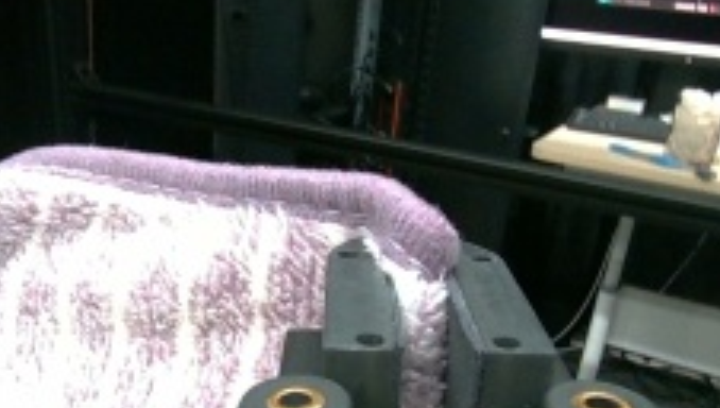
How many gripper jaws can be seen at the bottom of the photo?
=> There are two gripper jaws.
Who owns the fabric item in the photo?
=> I can't tell who owns it from the photo.
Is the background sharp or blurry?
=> Somewhat blurry.
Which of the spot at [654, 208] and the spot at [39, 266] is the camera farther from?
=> The spot at [654, 208] is farther.
